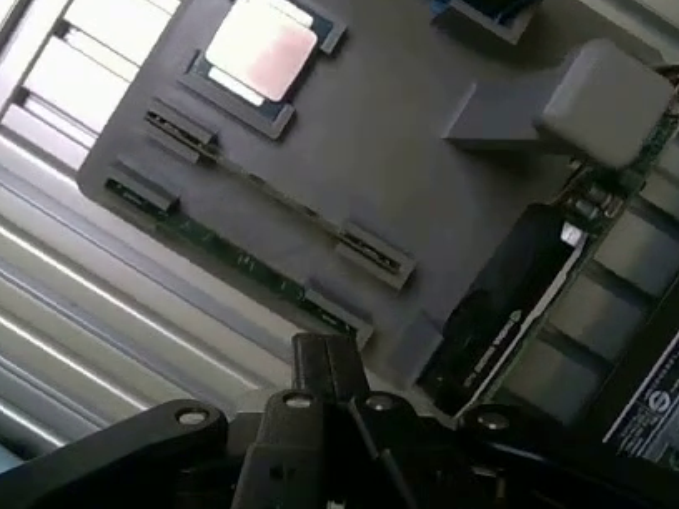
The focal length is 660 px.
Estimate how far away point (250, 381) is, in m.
0.335
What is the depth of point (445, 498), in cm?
7.9
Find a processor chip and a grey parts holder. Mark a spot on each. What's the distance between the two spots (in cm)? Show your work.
Processor chip: at (260, 47), depth ≈ 30.4 cm
Grey parts holder: at (360, 185), depth ≈ 32.0 cm
Gap in the image plane ≈ 8.1 cm
Depth gap = 32.0 - 30.4 = 1.6 cm
Straight-line distance = √(gap in the image plane² + depth gap²) = √(8.1² + 1.6²) = 8.3 cm
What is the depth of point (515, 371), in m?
0.333
